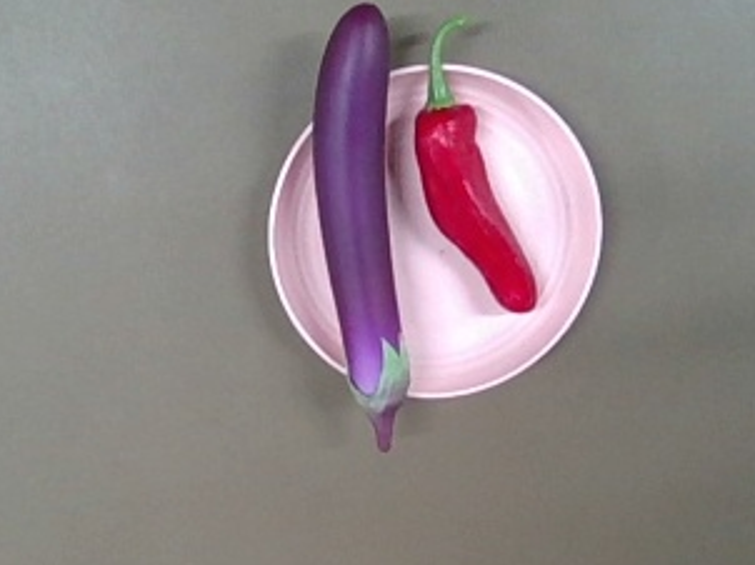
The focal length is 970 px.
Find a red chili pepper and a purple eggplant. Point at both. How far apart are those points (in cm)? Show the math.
Red chili pepper: at (473, 211), depth ≈ 56.3 cm
Purple eggplant: at (356, 193), depth ≈ 53.7 cm
Difference across the image ≈ 7.0 cm
Depth difference = 56.3 − 53.7 = 2.6 cm
Distance = √(difference across the image² + depth difference²) = √(7.0² + 2.6²) = 7.5 cm
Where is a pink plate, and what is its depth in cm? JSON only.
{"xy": [548, 193], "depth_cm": 58.5}
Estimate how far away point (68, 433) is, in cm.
63.8
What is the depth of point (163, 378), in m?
0.629
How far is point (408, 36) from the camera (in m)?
0.576
